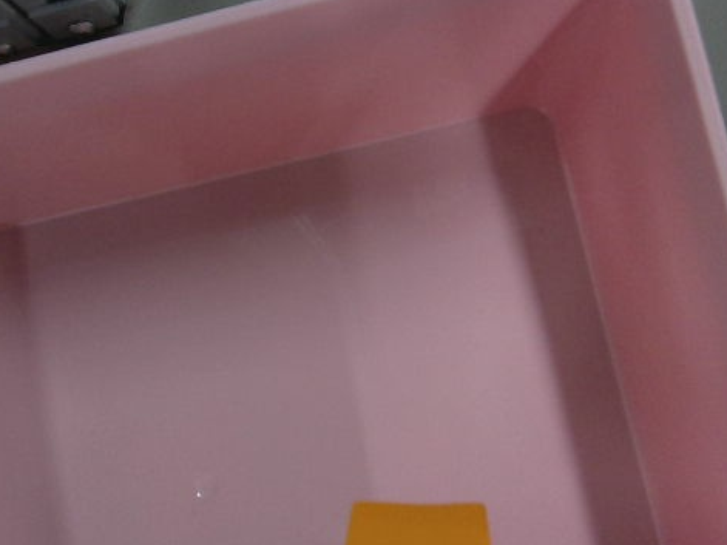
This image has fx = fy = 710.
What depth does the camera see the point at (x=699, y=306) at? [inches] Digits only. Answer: 7.1
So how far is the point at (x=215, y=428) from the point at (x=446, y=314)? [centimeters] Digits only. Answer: 9.3
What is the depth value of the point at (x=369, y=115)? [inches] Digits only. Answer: 9.4
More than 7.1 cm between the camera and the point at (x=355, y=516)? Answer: yes
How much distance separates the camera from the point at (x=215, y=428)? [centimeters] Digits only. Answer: 25.9
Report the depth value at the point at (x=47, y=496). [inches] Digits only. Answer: 10.3
